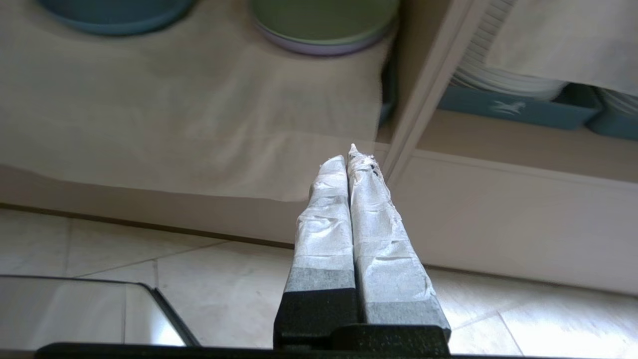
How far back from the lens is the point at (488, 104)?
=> I'd estimate 18.7 in.
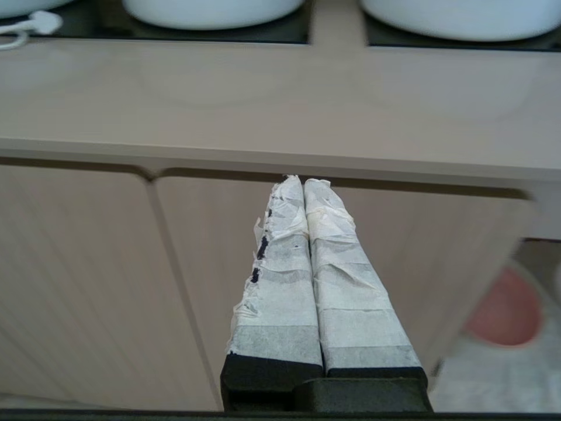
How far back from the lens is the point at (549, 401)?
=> I'd estimate 28.8 in.
